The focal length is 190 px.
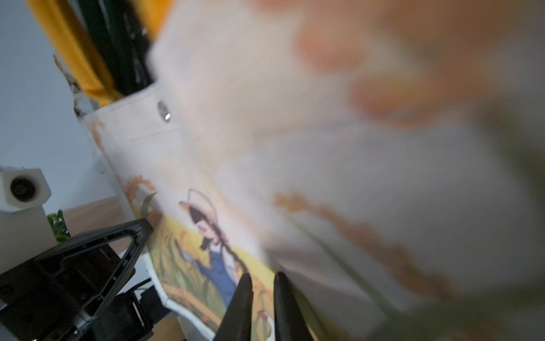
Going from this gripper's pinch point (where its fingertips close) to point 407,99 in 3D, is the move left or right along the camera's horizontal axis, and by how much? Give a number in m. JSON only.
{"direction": "right", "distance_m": 0.032}

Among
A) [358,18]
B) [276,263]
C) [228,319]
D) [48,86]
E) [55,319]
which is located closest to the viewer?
[358,18]

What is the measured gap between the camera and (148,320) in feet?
1.142

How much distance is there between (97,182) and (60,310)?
530 millimetres

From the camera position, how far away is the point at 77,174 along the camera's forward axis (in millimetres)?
525

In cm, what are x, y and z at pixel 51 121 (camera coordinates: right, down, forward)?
(-54.0, -12.3, 48.2)

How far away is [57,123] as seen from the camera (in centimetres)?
48.9

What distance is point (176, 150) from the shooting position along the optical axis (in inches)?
4.22

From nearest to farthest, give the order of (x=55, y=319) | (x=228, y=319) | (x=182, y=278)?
(x=228, y=319)
(x=55, y=319)
(x=182, y=278)

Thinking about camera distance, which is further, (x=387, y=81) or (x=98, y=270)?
(x=98, y=270)

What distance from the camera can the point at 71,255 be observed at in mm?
148

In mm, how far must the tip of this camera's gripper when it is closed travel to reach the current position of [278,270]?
8

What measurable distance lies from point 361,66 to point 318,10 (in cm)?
1.5

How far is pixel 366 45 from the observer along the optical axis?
0.140 feet

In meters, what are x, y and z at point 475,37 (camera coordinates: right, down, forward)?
(0.040, -0.024, 0.036)

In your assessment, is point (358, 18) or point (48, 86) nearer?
point (358, 18)

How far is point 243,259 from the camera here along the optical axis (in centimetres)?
11.8

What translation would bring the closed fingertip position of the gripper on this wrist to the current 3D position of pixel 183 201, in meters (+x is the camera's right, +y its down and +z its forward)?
(-0.059, -0.032, 0.041)

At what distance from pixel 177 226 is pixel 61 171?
0.579 meters

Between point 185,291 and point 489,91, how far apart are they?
0.837 feet

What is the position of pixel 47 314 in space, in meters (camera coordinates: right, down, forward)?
(-0.163, 0.099, 0.142)

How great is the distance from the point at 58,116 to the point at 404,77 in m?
0.725

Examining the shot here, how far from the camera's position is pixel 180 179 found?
12.3cm

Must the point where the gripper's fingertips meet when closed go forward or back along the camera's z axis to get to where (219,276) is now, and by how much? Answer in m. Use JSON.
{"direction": "forward", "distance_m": 0.053}

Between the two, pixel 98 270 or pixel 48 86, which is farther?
pixel 48 86

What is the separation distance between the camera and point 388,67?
0.043 metres

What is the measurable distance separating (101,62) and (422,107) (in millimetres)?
187
